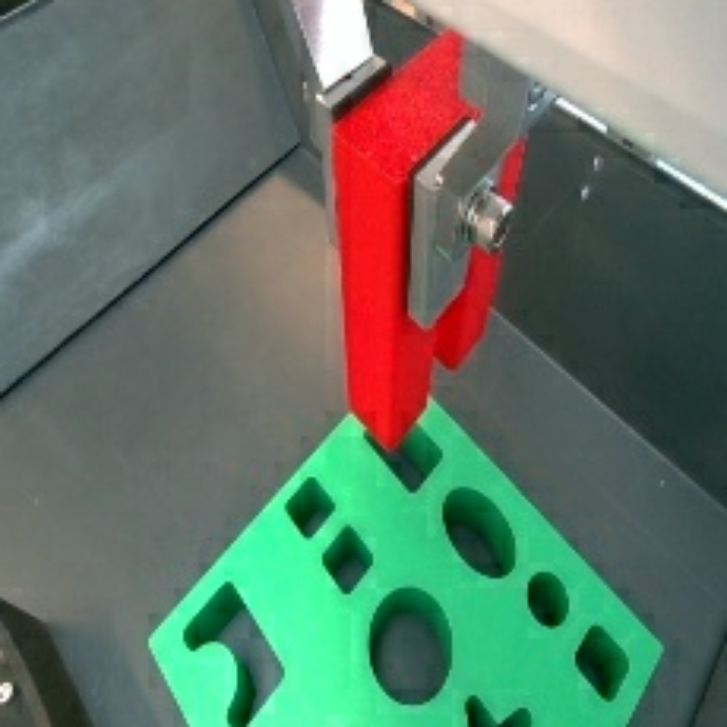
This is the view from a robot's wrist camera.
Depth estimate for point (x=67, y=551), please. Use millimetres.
About 388mm
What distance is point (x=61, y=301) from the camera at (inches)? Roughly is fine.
About 18in
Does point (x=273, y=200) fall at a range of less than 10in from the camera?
No
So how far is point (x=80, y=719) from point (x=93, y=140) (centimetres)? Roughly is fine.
About 36cm
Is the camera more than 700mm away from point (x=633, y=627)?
No
